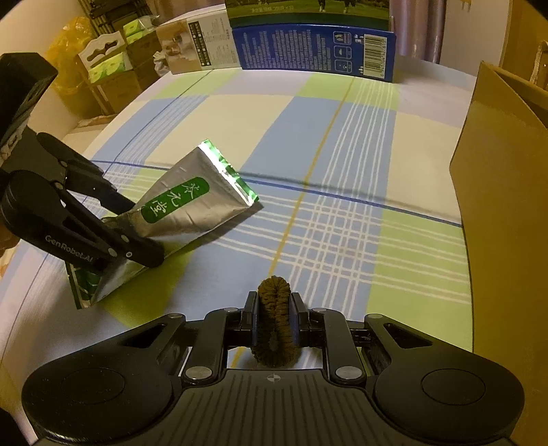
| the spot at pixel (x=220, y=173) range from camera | 21.9 cm. |
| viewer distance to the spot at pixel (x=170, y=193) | 20.1 cm. |
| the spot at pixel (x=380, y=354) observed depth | 6.8 cm. |
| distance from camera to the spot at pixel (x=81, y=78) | 90.8 cm. |
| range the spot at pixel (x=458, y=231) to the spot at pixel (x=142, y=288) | 28.4 cm. |
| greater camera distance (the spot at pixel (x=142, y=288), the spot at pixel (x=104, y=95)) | The spot at pixel (x=104, y=95). |
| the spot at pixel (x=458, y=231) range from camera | 18.6 cm. |
